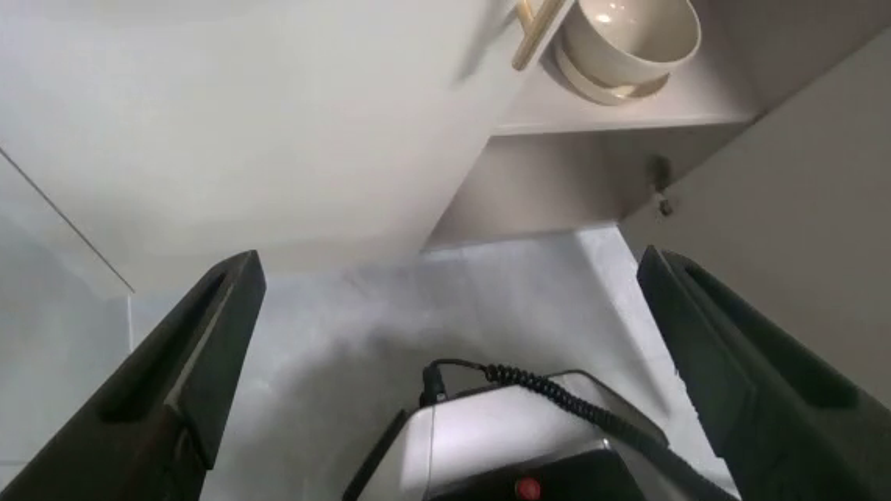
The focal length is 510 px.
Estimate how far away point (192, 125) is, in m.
0.353
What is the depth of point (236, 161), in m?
0.407
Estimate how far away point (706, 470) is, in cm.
90.4
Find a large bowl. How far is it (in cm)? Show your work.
Pixel: (634, 38)
Endpoints: (567, 42), (699, 42)
Size in pixels = 699 - 567 = 132 px
Actual size ≈ 13.8 cm
Distance = focal length × actual size / size in pixels = 510 × 13.8 / 132 = 53.3 cm
